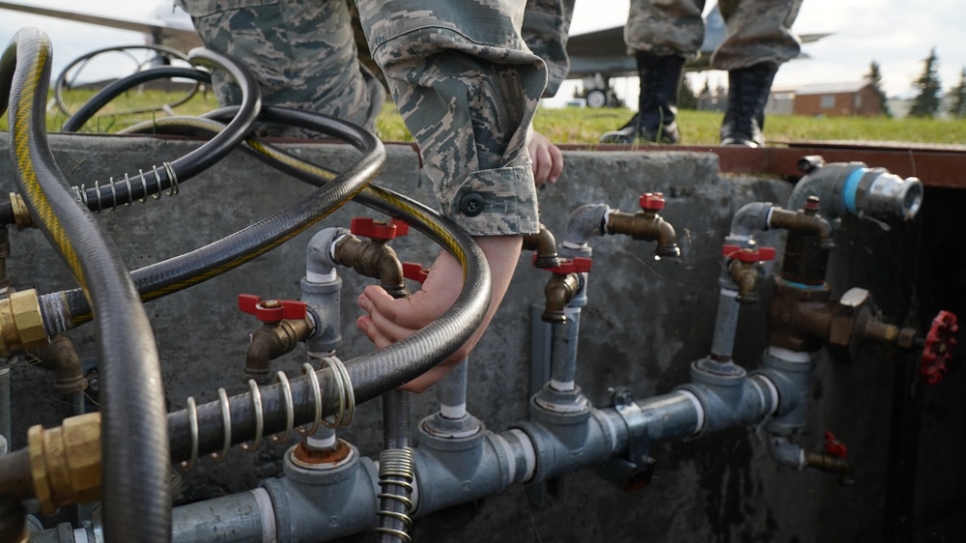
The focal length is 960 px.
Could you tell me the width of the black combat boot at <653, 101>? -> 0.3 feet.
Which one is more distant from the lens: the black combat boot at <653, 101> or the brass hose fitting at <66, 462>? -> The black combat boot.
